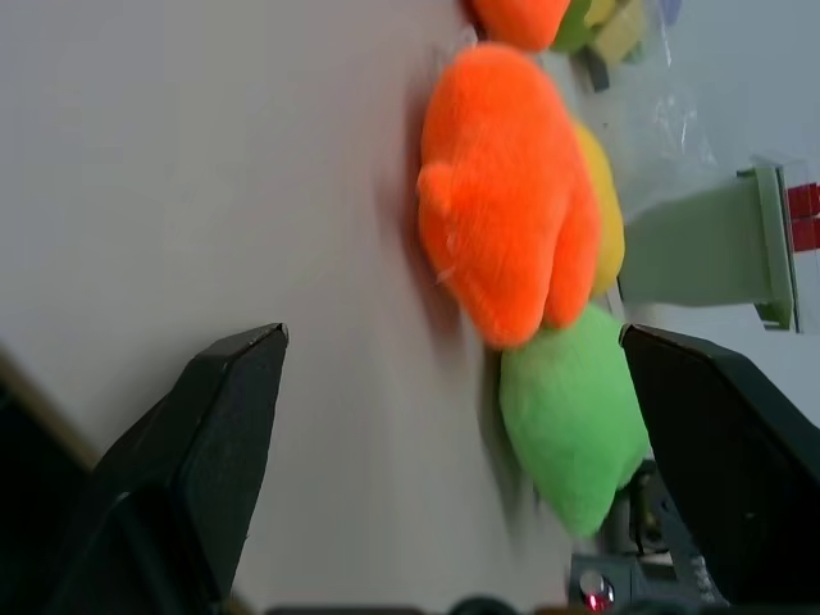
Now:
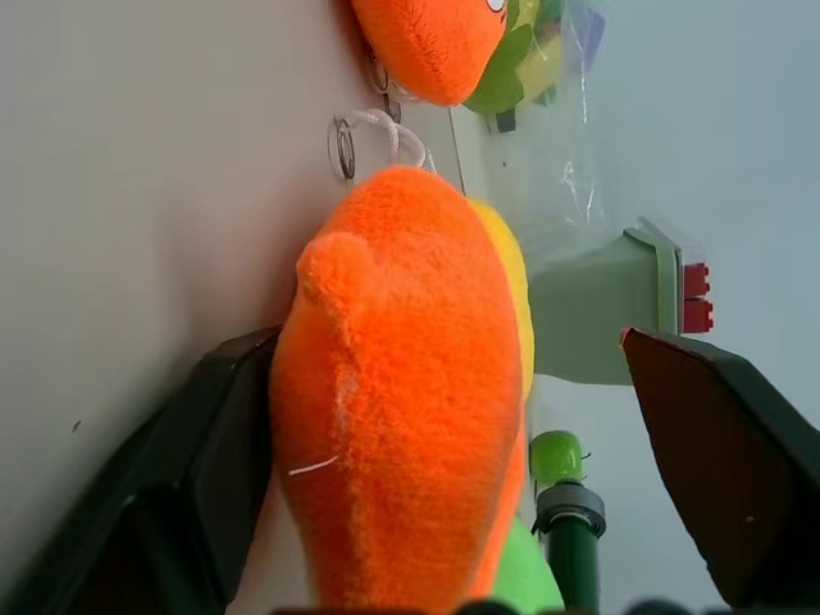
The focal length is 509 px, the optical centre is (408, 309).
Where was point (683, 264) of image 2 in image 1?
[785, 184]
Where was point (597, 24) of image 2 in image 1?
out of view
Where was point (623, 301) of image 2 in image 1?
[727, 227]
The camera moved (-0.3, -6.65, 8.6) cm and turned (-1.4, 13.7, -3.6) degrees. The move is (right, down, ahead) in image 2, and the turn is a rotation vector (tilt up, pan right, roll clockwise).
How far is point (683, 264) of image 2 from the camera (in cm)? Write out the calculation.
Match in image 1: (785, 184)
Lens distortion: small
Without the rotation = (785, 184) rotated by (1.4, -13.7, 3.6) degrees = (630, 205)
Disparity in y = 205 - 264 = -59 px
Pixels from centre = 205 - 309 = -104 px
Depth = (focal length * move down - pixels from centre * move ahead) / disparity = (509 * (-6.65) - (-104) * 8.6) / (-59) = (-3384.85 - (-894.4)) / (-59) = -2490.45 / (-59) = 42.2 cm
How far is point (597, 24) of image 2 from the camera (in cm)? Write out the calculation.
Match in image 1: out of view, so can't triangulate
Depth by eye ~ 42.9 cm
